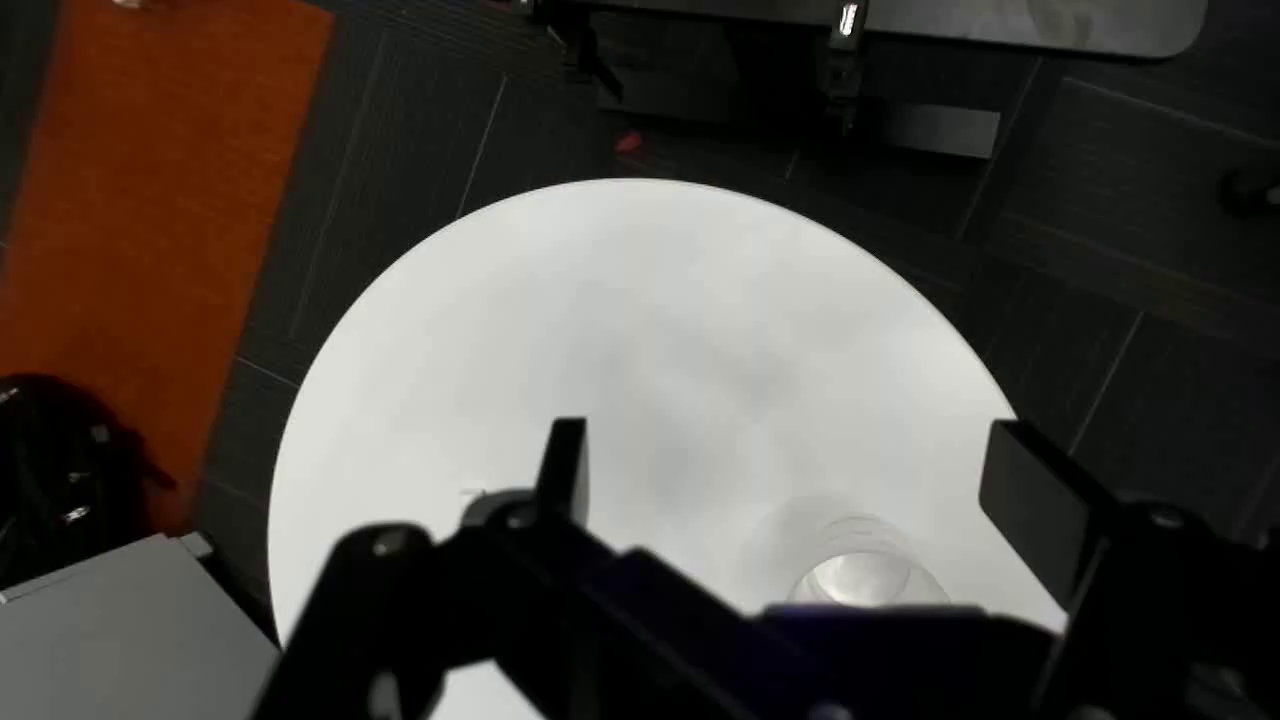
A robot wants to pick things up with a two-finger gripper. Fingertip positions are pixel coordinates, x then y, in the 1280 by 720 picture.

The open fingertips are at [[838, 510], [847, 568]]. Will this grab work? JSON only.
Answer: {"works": true}

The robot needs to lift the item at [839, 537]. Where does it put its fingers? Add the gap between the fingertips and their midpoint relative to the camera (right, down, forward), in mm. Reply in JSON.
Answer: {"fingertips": [[848, 512], [853, 562]], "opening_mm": 33, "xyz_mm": [132, 113, 471]}

